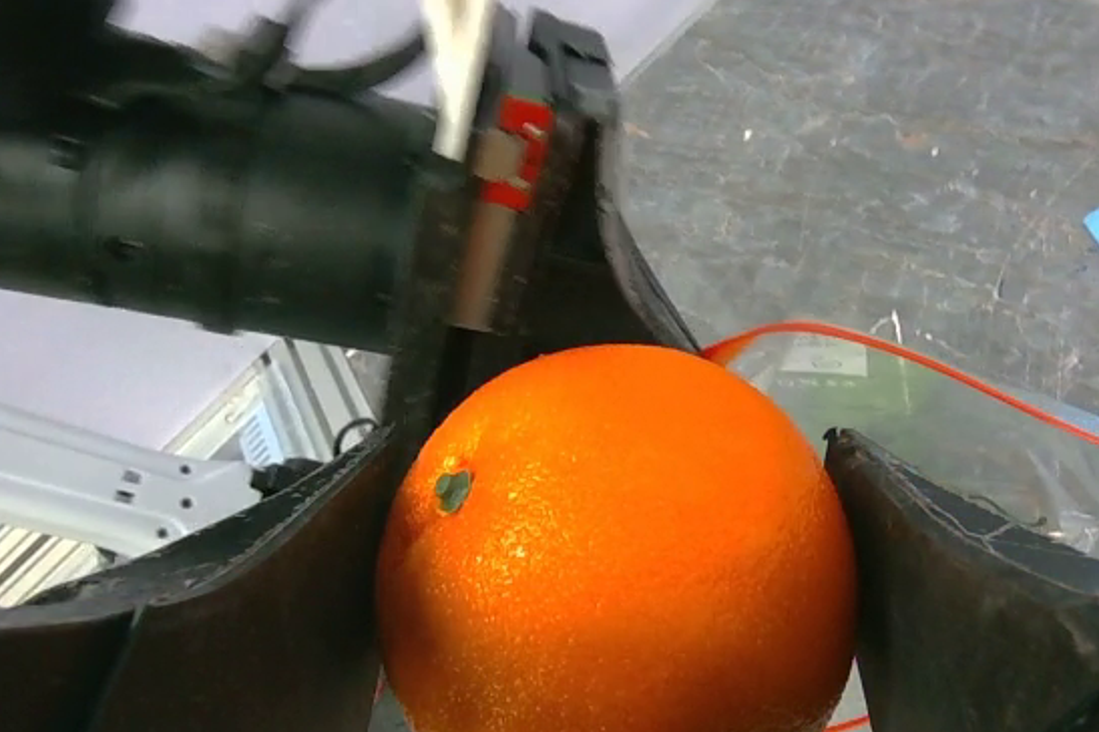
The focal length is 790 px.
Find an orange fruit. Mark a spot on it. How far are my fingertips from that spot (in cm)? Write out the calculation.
Where the fingertips would meet: pixel (619, 439), depth: about 14.9 cm
Orange fruit: pixel (617, 574), depth: about 10.0 cm
Ahead = object depth - fingertip depth = 10.0 - 14.9 = -4.9 cm
Right of the fingertips: about 0.0 cm
Down from the fingertips: about 1.2 cm
Total distance = sqrt(ahead^2 + right^2 + down^2) = sqrt((-4.9)^2 + 0.0^2 + 1.2^2) = 5.0 cm
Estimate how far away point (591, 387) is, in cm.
11.6
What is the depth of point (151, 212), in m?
0.141
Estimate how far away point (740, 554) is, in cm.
10.3
